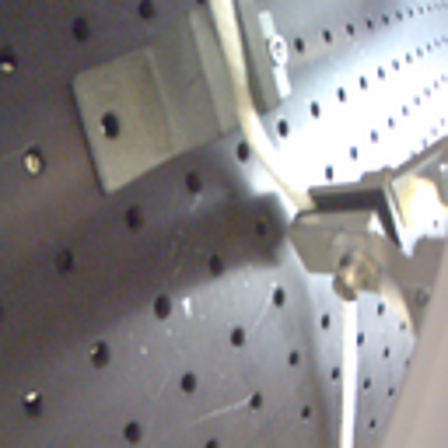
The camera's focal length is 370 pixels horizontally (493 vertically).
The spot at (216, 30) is 0.029 meters above the work surface.
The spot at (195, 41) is 0.028 meters above the work surface.
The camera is 0.112 meters above the work surface.
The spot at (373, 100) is 0.000 meters above the work surface.
